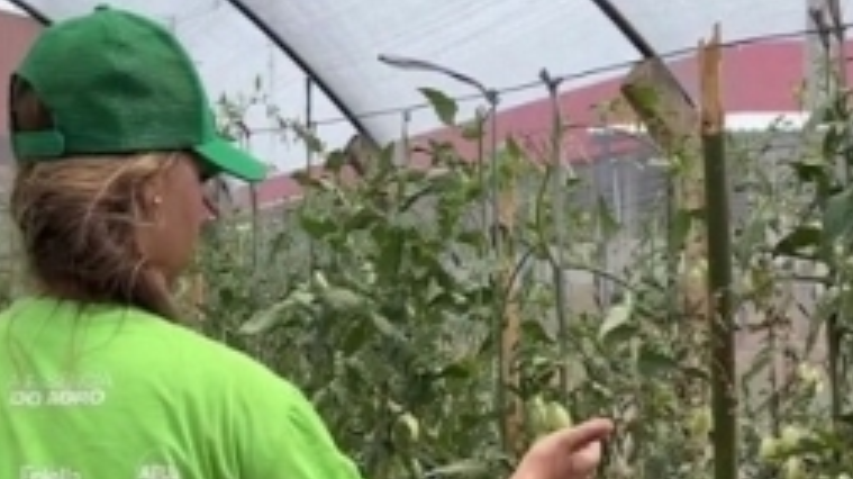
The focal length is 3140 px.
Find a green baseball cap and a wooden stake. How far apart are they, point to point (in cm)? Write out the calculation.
Green baseball cap: pixel (123, 96), depth ≈ 308.4 cm
Wooden stake: pixel (719, 345), depth ≈ 394.2 cm
Gap across the image ≈ 72.9 cm
Depth gap = 394.2 - 308.4 = 85.8 cm
Straight-line distance = sqrt(gap across the image^2 + depth gap^2) = sqrt(72.9^2 + 85.8^2) = 112.6 cm
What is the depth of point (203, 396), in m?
3.030
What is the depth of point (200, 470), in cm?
301.3
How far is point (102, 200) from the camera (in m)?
3.049
